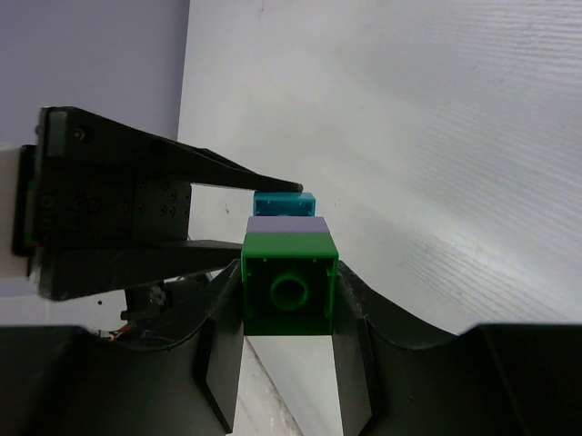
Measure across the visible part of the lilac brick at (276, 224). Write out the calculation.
Physical size ~ 3.2 cm
Endpoints: (247, 224), (326, 224)
Size in pixels = 326 - 247 = 79 px
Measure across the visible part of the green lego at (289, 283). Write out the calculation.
Physical size ~ 3.6 cm
Endpoints: (289, 232), (289, 334)
Size in pixels = 334 - 232 = 102 px
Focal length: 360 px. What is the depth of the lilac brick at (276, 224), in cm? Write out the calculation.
Depth = focal length * physical size / size in pixels = 360 * 3.2 / 79 = 14.6 cm
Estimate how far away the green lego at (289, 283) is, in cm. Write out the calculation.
Depth = focal length * physical size / size in pixels = 360 * 3.6 / 102 = 12.7 cm
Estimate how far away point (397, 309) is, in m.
0.09
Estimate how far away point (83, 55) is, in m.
0.62
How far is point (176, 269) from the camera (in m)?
0.18
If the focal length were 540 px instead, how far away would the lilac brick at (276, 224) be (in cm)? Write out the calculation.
Depth = focal length * physical size / size in pixels = 540 * 3.2 / 79 = 21.9 cm
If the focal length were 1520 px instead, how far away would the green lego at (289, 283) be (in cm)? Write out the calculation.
Depth = focal length * physical size / size in pixels = 1520 * 3.6 / 102 = 53.6 cm
